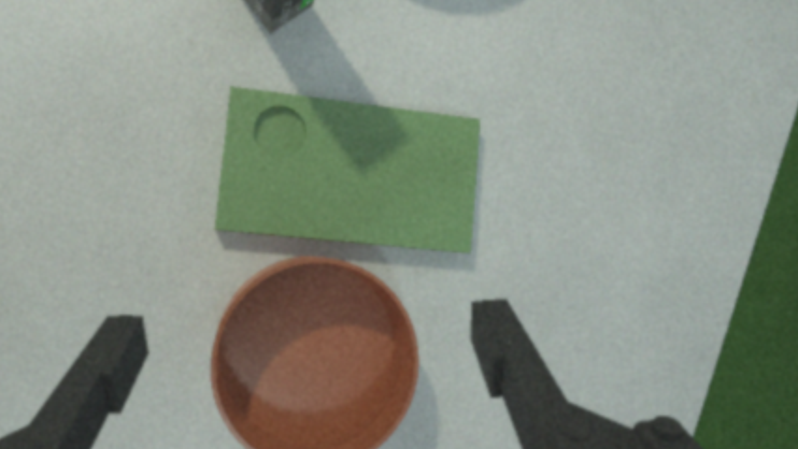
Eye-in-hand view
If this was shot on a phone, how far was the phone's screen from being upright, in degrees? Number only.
75
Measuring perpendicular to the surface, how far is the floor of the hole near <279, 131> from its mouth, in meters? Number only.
0.004
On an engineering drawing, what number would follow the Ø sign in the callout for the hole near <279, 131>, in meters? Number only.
0.020
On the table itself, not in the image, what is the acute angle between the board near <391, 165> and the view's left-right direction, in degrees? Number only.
5
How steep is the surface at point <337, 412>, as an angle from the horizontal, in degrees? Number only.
0
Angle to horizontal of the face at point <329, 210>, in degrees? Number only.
0
